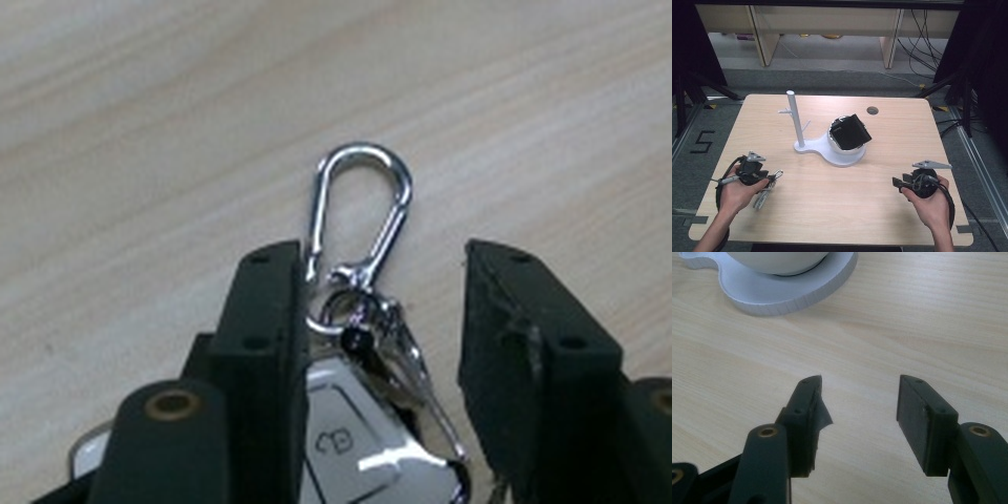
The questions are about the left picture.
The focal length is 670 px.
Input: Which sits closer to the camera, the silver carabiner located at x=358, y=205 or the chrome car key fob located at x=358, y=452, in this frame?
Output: the chrome car key fob
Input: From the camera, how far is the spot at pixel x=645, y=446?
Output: 63 millimetres
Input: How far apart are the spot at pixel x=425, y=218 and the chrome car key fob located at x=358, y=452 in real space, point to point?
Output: 59 millimetres
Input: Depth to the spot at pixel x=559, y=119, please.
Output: 159 millimetres
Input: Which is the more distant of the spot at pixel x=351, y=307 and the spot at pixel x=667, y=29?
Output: the spot at pixel x=667, y=29
